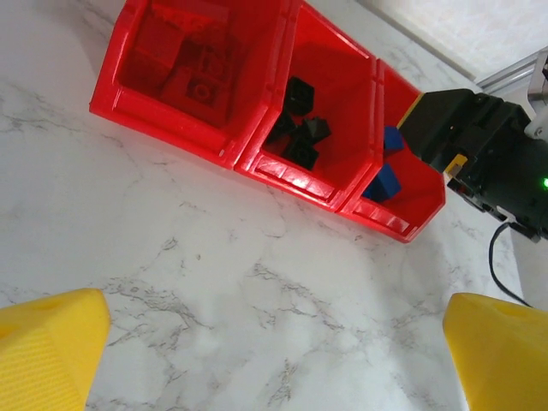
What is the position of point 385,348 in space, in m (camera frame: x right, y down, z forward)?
(0.130, 0.166, 0.382)

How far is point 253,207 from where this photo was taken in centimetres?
33.1

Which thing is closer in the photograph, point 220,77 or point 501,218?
point 501,218

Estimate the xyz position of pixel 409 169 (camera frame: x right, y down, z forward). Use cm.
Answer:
(17.4, -4.3, 42.4)

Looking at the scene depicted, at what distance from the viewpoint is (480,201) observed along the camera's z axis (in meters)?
0.261

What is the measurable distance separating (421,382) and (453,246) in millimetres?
213

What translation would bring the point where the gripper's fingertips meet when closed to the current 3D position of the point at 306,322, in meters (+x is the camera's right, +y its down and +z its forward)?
(0.033, 0.088, 0.238)

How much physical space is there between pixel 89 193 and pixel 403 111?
372 millimetres

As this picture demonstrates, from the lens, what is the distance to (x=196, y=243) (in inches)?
11.47

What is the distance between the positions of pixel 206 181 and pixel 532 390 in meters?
0.277

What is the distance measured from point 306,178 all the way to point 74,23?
9.45 inches

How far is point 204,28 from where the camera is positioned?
0.975 feet

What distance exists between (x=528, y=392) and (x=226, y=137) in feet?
0.822

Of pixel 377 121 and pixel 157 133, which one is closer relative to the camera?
pixel 157 133

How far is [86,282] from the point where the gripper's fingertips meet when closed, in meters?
0.199

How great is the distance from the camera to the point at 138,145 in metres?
0.284

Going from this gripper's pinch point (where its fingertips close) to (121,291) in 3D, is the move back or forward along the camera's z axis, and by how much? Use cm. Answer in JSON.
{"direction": "forward", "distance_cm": 15.5}

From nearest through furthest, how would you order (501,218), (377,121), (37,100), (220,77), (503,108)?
(503,108)
(37,100)
(501,218)
(220,77)
(377,121)

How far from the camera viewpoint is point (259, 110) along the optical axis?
0.270 meters

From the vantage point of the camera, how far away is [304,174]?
1.040 ft

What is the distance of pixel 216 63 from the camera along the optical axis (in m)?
0.320

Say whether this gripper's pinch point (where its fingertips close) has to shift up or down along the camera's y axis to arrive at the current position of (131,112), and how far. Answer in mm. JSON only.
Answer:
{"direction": "up", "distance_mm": 99}

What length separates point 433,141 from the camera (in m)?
0.254

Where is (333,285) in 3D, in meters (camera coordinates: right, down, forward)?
(0.066, 0.088, 0.363)

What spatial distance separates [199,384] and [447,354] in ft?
1.124

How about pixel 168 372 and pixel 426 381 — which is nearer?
pixel 168 372

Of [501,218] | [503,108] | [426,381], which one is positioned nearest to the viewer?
[503,108]
